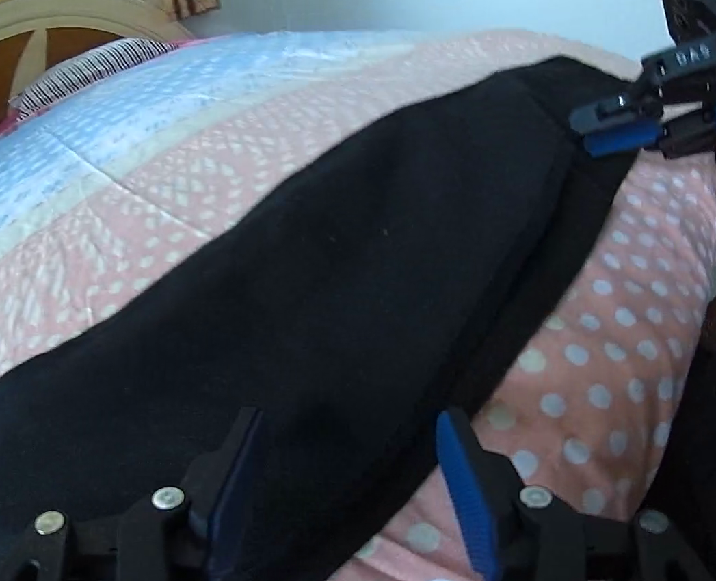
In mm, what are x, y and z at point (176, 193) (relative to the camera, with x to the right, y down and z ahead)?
(-138, -75, 292)

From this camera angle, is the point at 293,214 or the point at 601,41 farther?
the point at 601,41

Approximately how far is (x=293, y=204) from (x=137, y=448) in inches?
5.42

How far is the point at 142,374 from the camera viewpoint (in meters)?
0.148

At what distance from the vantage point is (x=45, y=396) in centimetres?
13.5

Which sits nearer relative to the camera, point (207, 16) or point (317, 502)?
point (317, 502)

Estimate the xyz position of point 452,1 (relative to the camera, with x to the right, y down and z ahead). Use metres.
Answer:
(0.384, -1.174, 1.376)

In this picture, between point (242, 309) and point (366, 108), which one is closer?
point (242, 309)

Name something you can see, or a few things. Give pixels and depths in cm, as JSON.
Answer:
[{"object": "pink dotted bed cover", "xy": [602, 358], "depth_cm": 14.8}, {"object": "striped pillow", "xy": [89, 64], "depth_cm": 109.9}]

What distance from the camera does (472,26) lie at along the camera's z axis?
1.399 metres

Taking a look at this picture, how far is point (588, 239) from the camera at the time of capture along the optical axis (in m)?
0.195

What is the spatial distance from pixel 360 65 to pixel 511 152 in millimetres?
384

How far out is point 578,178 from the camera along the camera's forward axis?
22.9cm

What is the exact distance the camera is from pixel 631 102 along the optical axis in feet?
0.596

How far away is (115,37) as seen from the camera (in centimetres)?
131.9

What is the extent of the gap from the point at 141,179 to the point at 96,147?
0.204 meters

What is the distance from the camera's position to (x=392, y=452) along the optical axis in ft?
0.420

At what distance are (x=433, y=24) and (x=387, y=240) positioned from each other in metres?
1.730
